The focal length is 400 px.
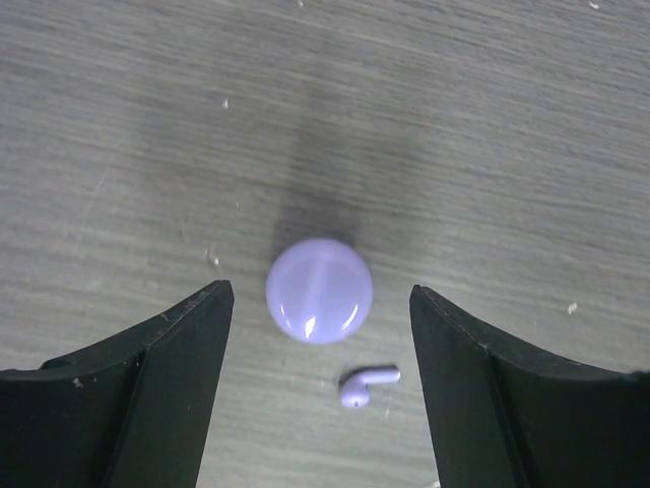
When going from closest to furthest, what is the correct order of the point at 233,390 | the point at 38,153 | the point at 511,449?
the point at 511,449 → the point at 38,153 → the point at 233,390

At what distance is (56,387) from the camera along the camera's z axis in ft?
0.170

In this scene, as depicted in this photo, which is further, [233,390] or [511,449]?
[233,390]

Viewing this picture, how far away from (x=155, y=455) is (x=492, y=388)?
7.0 cm

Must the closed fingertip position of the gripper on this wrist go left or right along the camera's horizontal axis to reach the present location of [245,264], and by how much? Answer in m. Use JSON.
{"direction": "left", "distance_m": 0.036}

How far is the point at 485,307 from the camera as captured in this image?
0.203 m

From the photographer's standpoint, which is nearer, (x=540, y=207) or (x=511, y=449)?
(x=511, y=449)

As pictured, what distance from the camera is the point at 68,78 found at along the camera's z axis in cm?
16.9

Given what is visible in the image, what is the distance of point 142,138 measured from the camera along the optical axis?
0.578ft

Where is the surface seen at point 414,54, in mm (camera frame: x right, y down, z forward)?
(40, -85, 176)

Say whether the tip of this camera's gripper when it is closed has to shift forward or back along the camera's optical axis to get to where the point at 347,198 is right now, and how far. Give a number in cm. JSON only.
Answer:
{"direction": "forward", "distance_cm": 3.8}

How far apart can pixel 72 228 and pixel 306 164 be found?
4.39 inches

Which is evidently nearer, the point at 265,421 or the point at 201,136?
the point at 201,136

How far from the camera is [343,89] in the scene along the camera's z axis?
17.7 cm

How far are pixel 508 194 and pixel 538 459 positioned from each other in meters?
0.150

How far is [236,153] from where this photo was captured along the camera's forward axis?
0.180 metres

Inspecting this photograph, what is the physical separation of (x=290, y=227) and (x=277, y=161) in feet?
0.102

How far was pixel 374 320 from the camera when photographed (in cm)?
20.0

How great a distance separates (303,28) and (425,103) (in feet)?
0.206

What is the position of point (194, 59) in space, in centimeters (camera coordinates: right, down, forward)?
(-5.6, -8.0, 17.1)

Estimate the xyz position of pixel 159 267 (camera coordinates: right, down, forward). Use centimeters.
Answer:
(-7.8, 1.0, 18.8)

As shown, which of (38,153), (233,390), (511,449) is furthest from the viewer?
(233,390)

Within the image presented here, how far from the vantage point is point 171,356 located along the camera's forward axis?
0.296 feet

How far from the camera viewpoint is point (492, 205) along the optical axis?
19.2cm

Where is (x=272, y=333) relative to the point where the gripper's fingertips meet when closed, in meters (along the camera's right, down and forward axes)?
(-0.024, 0.027, 0.049)

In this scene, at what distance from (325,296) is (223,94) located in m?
0.099

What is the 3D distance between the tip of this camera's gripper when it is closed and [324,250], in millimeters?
29
